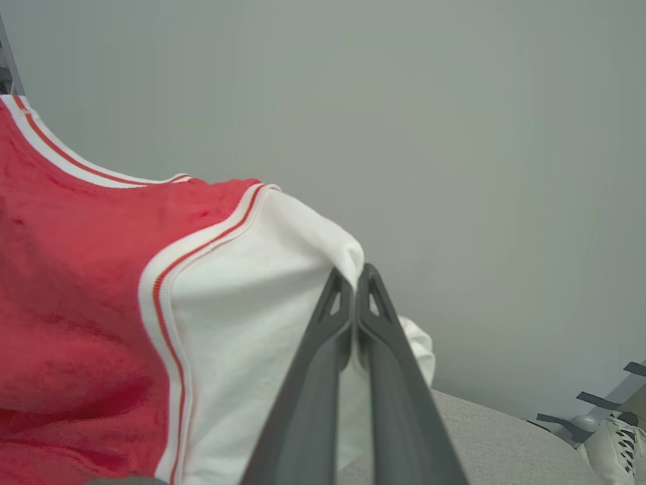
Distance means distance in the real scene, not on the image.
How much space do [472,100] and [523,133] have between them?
0.227ft

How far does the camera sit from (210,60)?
46.5 cm

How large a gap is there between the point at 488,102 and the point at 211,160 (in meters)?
0.42

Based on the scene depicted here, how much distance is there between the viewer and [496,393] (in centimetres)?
56.8

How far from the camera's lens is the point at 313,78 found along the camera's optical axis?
0.42 meters

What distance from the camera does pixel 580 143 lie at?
1.131 feet

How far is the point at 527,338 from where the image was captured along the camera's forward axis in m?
0.49

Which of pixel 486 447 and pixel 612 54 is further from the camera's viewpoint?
pixel 486 447

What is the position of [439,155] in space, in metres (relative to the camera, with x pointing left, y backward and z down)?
(-0.147, -0.411, -0.109)

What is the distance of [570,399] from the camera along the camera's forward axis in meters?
0.52

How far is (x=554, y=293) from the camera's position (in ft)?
1.45

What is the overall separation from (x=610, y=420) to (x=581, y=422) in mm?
175

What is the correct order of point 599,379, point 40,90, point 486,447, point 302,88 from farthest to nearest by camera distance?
point 40,90, point 599,379, point 302,88, point 486,447

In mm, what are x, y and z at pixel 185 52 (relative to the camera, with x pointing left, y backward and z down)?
(194, -473, -268)

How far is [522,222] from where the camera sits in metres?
0.41

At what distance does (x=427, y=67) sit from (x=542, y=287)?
334 millimetres

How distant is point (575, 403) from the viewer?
1.710 ft

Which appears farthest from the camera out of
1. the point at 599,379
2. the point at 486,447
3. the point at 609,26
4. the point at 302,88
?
the point at 599,379

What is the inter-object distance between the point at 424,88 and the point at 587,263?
0.31m

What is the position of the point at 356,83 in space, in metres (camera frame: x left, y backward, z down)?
(-0.042, -0.405, -0.196)

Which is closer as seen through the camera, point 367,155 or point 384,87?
point 384,87

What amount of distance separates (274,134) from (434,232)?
0.27 m

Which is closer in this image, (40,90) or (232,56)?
(232,56)
